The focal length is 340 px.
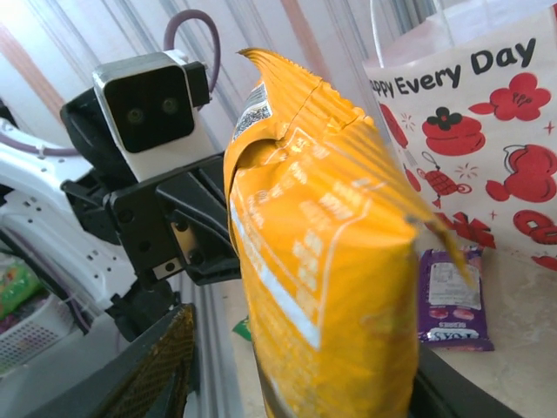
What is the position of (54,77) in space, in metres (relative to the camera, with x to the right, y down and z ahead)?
(-0.440, -0.255, 0.673)

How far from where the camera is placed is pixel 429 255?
1.374 feet

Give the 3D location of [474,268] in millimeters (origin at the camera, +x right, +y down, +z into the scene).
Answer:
(222, 69, 381)

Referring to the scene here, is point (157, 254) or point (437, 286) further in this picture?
point (437, 286)

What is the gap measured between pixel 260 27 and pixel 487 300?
66.0 centimetres

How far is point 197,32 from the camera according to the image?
2.317ft

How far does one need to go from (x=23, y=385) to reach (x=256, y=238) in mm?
949

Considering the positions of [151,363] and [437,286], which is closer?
[151,363]

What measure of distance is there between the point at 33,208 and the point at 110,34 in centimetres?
41.5

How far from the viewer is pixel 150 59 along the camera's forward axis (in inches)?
6.87

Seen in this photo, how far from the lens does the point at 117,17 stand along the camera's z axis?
2.181ft

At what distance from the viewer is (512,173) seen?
1.036ft

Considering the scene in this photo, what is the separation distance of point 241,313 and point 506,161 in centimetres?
42.8

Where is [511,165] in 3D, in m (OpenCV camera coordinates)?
(0.215, -0.038, 0.311)

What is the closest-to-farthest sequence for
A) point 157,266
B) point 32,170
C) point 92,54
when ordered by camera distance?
point 157,266, point 32,170, point 92,54

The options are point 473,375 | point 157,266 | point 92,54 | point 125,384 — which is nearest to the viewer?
point 125,384

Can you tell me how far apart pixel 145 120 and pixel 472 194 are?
330 millimetres

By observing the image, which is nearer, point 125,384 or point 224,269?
point 125,384

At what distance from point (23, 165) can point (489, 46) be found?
43.5cm

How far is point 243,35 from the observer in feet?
2.389

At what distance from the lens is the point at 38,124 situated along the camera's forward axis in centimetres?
69.4

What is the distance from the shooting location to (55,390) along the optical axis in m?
0.666

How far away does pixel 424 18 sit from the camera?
30.50 inches
